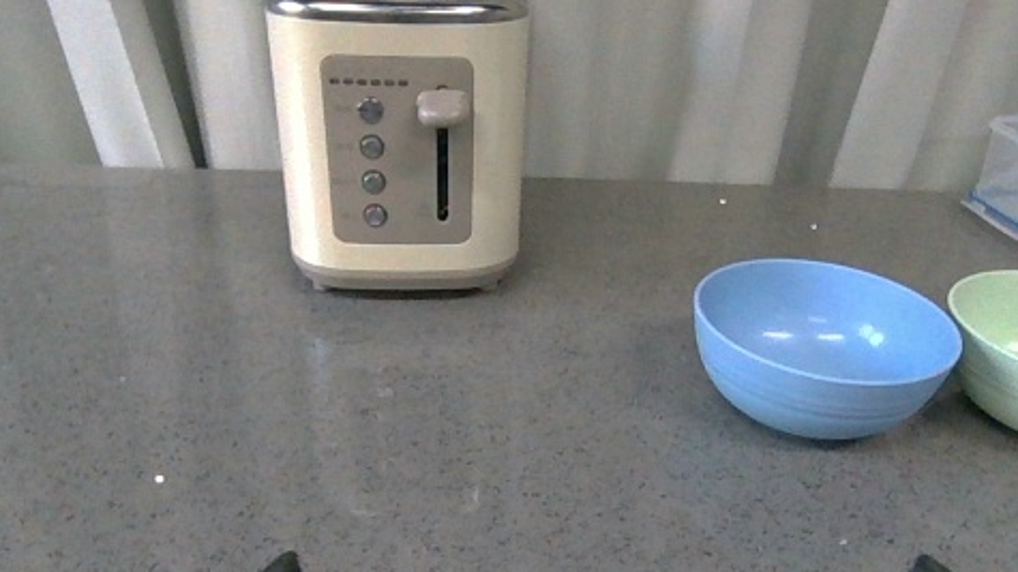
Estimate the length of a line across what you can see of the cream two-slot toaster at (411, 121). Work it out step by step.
Actual size ≈ 14.1 cm
Opposite edges: (279, 121), (524, 121)
Size in pixels = 524 - 279 = 245 px
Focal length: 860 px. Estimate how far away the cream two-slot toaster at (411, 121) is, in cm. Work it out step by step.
Depth = focal length * actual size / size in pixels = 860 * 14.1 / 245 = 49.5 cm
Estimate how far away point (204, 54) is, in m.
0.706
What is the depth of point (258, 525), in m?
0.370
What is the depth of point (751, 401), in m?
0.416
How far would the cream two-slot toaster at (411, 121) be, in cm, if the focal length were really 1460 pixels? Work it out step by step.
Depth = focal length * actual size / size in pixels = 1460 * 14.1 / 245 = 84.0 cm
